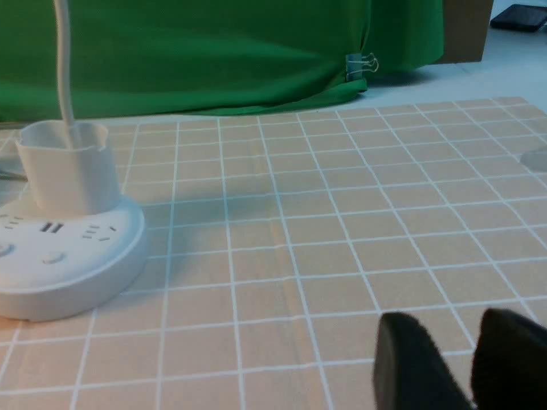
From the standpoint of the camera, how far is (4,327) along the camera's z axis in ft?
1.099

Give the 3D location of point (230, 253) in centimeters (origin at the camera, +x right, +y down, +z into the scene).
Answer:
(-3.4, 3.8, 40.4)

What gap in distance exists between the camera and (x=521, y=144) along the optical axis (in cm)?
56.2

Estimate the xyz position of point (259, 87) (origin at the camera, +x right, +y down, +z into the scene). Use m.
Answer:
(-0.017, -0.145, 0.640)

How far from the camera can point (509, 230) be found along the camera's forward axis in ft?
1.418

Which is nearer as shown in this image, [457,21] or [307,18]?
[307,18]

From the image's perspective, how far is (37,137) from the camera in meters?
0.393

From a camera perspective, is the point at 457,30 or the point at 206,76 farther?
the point at 457,30

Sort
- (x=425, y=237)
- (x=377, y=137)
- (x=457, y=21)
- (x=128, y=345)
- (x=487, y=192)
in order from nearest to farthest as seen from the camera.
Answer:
(x=128, y=345)
(x=425, y=237)
(x=487, y=192)
(x=377, y=137)
(x=457, y=21)

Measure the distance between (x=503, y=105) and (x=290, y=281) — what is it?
0.422m

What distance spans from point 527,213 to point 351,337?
0.219 meters

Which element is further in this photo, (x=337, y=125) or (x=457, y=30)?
(x=457, y=30)

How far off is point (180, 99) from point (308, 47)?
0.168m

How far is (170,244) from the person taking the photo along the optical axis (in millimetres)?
413

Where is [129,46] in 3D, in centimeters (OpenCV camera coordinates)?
(-16.7, -18.3, 59.4)

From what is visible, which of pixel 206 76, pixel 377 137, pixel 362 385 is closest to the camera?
pixel 362 385

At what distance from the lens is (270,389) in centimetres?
29.9

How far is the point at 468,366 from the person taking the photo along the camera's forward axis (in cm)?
31.6

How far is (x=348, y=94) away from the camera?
65.4 centimetres

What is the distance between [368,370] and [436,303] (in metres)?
0.080

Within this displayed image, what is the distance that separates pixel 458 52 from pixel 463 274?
48.6cm

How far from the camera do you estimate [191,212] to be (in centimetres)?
45.2

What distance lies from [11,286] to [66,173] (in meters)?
0.090
